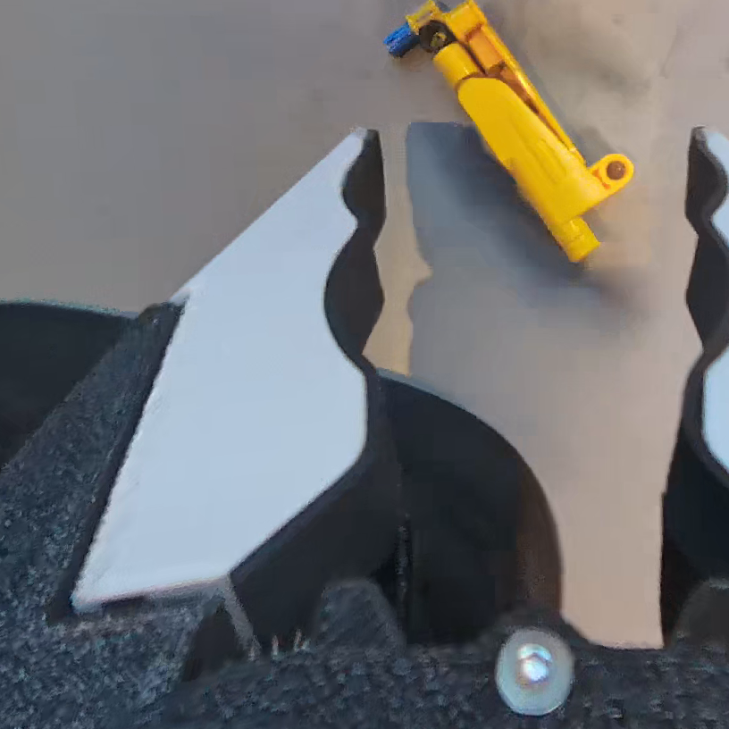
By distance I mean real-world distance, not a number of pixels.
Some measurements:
Between the spot at <599, 333> and the spot at <47, 472>, the distance is 11.8 cm.
Out of the spot at <406, 50> and the spot at <106, 717>, closest to the camera is the spot at <106, 717>.
Between the spot at <47, 472> and the spot at <274, 171>, the one closer to the camera is the spot at <47, 472>.
distance from the spot at <274, 171> to the spot at <406, 50> is roughly 4.5 cm
The distance of the spot at <272, 162> from the spot at <106, 717> is about 13.9 cm.
The spot at <599, 333> has a depth from the camera of 16.4 cm.
